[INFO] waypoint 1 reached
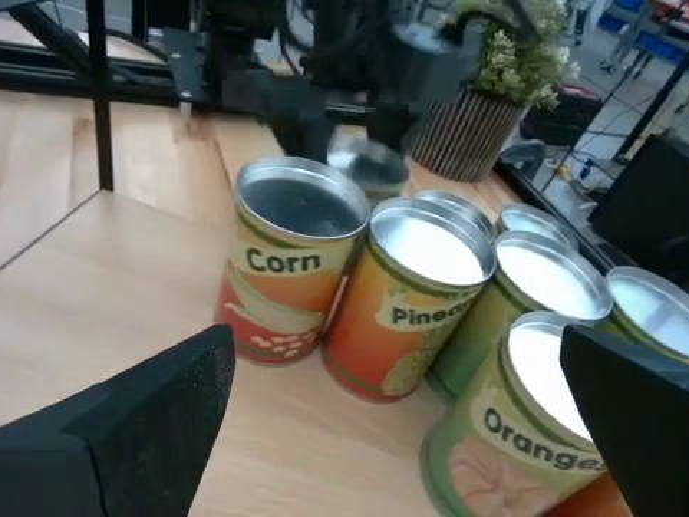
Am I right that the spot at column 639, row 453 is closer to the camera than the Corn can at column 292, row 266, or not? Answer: yes
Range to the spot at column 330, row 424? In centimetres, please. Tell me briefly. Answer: It's about 25.3 centimetres away.
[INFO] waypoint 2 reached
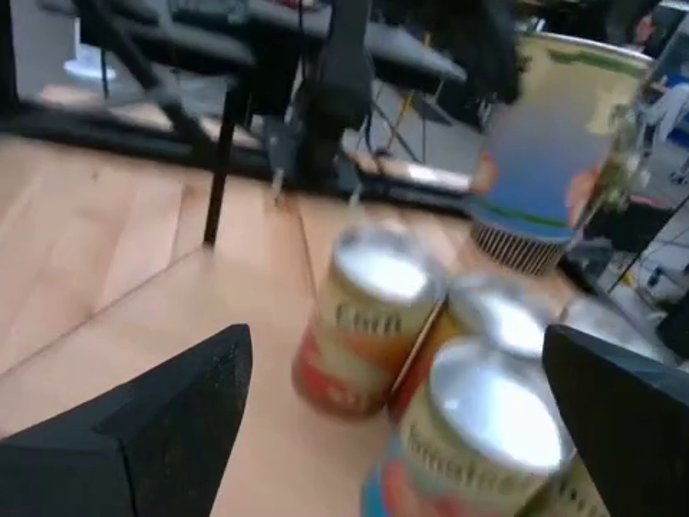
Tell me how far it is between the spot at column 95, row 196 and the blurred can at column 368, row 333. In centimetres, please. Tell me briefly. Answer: About 36.5 centimetres apart.
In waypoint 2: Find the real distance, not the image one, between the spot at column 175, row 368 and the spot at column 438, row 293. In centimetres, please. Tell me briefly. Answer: Around 18.4 centimetres.
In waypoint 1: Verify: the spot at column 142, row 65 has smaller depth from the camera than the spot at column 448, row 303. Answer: no
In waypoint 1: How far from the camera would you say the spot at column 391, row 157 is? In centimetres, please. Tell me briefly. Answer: I'd estimate 36.4 centimetres.
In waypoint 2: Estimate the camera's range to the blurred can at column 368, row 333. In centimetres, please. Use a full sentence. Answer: The blurred can at column 368, row 333 sits about 24.4 centimetres away.
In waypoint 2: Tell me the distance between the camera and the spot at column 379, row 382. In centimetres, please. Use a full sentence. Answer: The camera is 26.6 centimetres from the spot at column 379, row 382.
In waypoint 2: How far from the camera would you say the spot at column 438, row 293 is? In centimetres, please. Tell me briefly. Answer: It's about 24.7 centimetres away.
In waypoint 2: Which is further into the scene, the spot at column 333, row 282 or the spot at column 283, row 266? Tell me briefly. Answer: the spot at column 283, row 266
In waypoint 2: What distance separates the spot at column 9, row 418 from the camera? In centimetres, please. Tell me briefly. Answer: About 22.6 centimetres from the camera.
